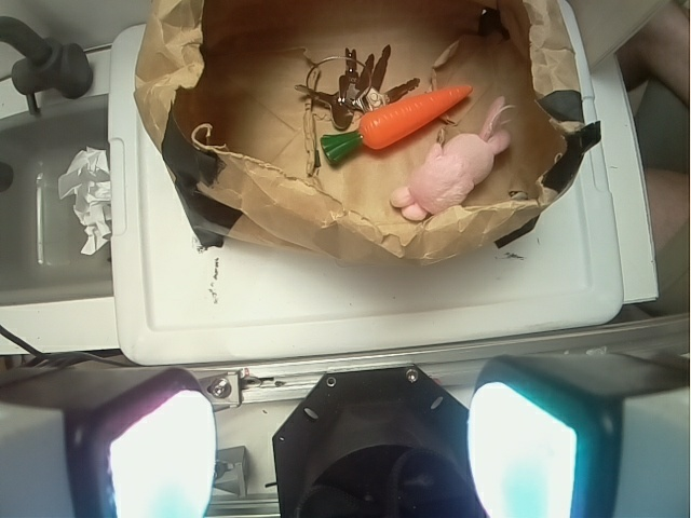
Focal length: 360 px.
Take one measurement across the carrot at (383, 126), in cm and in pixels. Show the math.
Real size ≈ 12.7 cm
Edge pixels: (324, 149), (469, 95)
Apparent size = √((469 − 324)² + (149 − 95)²) = 155 px
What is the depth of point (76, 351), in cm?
30.0
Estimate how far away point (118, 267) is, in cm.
28.7
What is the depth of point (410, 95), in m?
0.289
